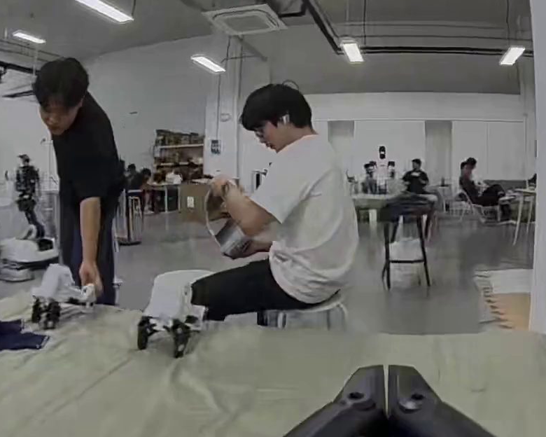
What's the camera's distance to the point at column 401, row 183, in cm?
~780.9 centimeters
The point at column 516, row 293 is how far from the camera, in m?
~2.524 meters
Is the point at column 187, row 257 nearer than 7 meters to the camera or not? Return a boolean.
True
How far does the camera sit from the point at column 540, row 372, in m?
~0.716 meters
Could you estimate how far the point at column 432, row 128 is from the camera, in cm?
~765.5 centimeters
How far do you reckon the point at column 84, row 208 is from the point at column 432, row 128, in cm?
~761.1 centimeters
